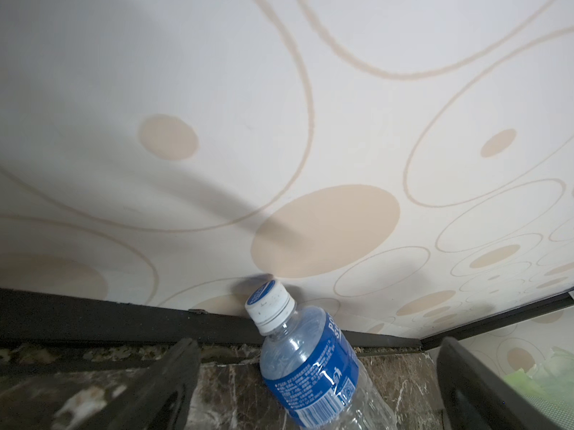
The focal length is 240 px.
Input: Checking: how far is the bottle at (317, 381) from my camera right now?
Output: 15.9 cm
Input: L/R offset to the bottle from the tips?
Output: 0.2 cm to the right
